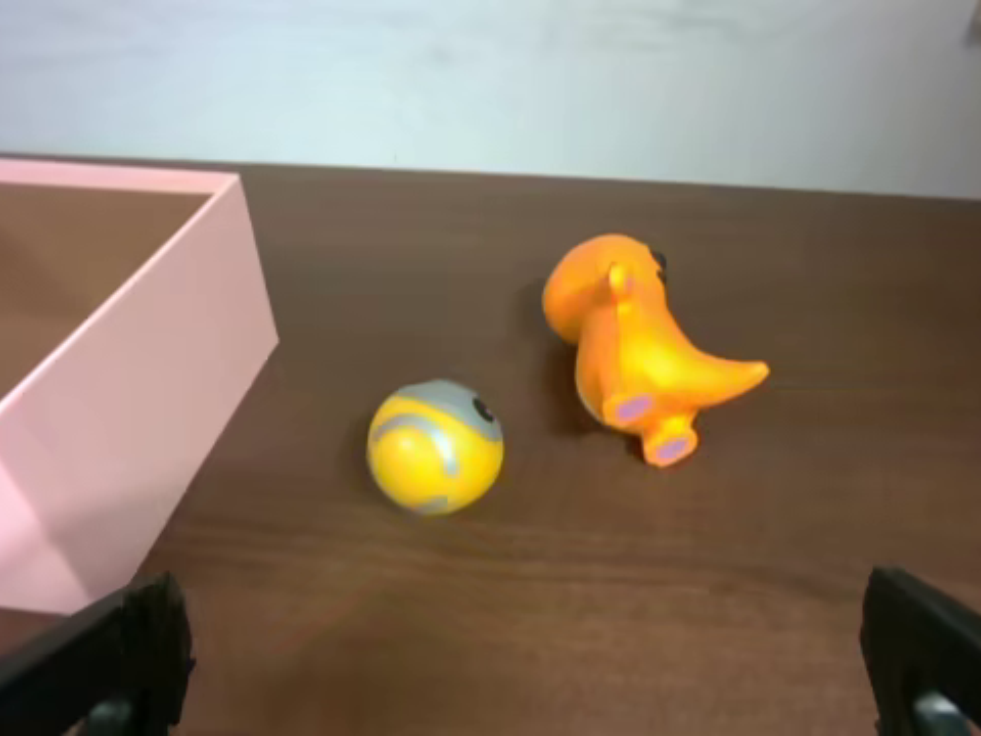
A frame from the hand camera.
the yellow ball seen at <434, 432> offset from gripper (L/R) (millimetres): left 32
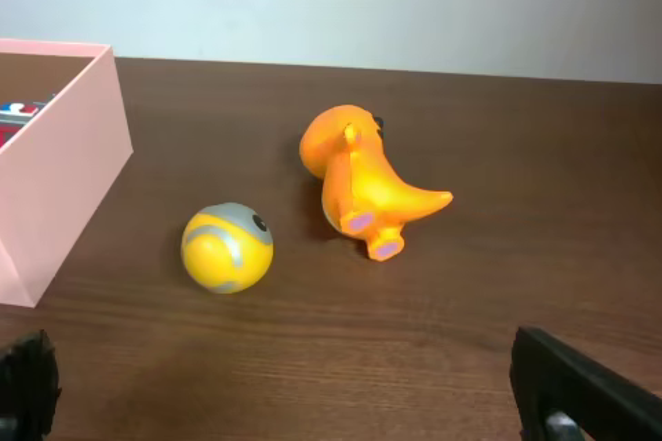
the yellow ball seen at <228, 239> offset from gripper (L/R) (millimetres): left 26
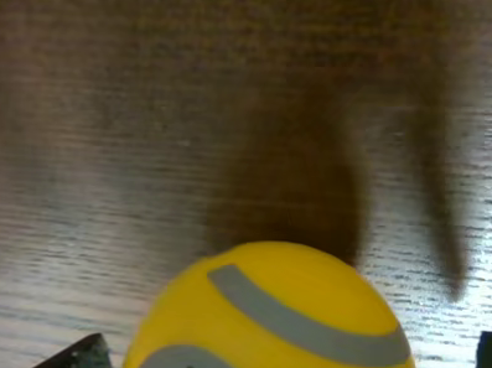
the yellow ball seen at <268, 352> offset from gripper (L/R) (millimetres): left 2
